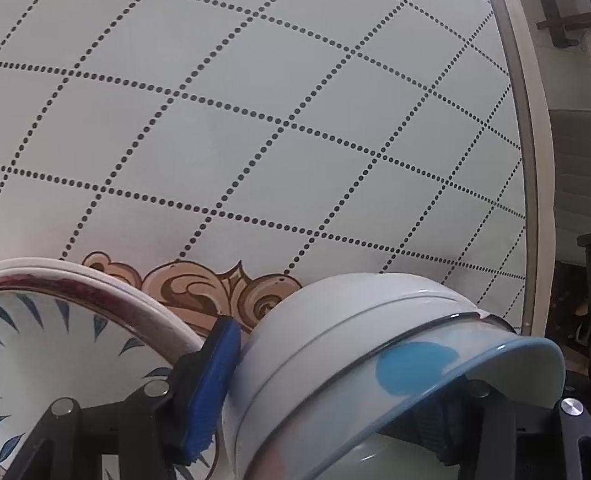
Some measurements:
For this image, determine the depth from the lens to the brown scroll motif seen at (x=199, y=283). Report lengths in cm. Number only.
18.6

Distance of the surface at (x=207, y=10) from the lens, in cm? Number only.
14.8

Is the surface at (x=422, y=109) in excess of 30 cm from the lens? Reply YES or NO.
NO

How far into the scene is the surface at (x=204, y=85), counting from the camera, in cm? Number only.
16.0

